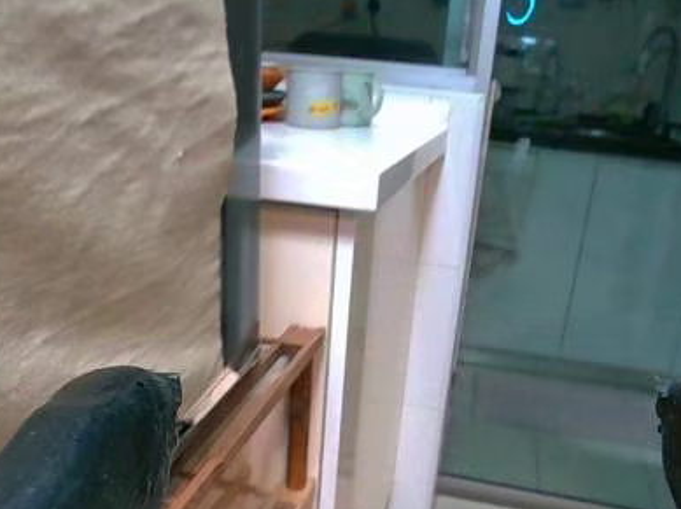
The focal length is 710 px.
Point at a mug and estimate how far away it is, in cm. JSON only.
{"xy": [310, 88], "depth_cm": 93.8}
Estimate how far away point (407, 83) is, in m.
1.058
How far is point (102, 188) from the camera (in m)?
0.329
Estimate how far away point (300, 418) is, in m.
0.741
